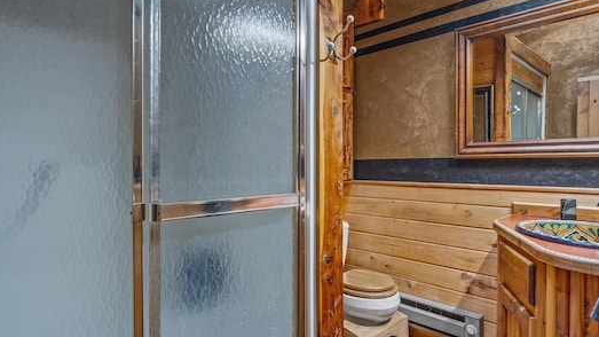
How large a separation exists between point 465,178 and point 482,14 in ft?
3.17

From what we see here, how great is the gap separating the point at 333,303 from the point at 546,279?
73cm

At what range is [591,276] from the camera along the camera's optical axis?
106 centimetres

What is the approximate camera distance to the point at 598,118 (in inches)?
65.1

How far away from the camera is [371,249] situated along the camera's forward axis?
2.57 metres

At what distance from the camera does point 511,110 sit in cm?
195

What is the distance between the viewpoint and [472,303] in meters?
2.09

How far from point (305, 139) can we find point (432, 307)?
1.60 m

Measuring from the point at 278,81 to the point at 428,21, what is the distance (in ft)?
5.02

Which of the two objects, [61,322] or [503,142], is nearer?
[61,322]

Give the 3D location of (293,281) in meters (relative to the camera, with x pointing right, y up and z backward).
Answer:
(-0.02, -0.40, -1.27)

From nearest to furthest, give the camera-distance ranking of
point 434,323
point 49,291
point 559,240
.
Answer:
point 49,291 < point 559,240 < point 434,323

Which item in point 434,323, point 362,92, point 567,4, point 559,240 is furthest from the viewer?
point 362,92

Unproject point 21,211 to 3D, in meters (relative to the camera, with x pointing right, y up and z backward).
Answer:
(-0.58, -0.09, -0.75)

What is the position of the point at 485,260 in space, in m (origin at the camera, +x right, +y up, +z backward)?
(1.07, -0.53, -2.04)

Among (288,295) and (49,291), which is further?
(288,295)

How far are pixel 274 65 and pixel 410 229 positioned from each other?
1618 mm

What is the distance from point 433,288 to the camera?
2.26 m

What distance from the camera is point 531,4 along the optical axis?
1.84 metres

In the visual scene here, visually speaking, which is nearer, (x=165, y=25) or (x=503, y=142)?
(x=165, y=25)

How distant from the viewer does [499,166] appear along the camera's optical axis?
2.00m

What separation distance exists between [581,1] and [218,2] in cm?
178

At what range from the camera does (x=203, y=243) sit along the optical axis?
1.03 metres
